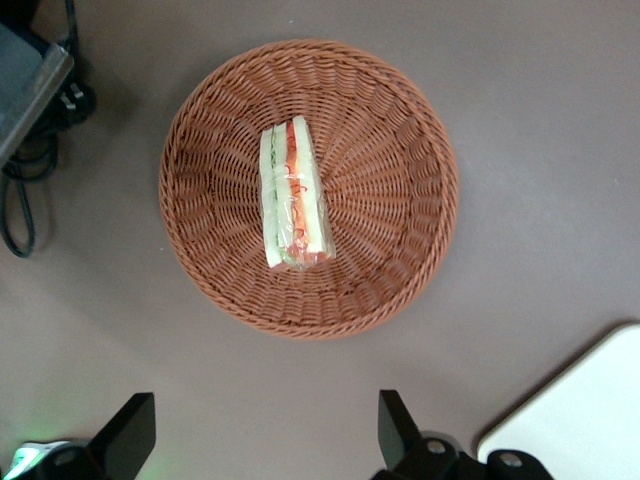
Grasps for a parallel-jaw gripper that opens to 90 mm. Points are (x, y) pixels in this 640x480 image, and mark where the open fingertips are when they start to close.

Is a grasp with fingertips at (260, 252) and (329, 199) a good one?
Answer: Yes

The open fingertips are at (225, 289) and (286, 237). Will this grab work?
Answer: No

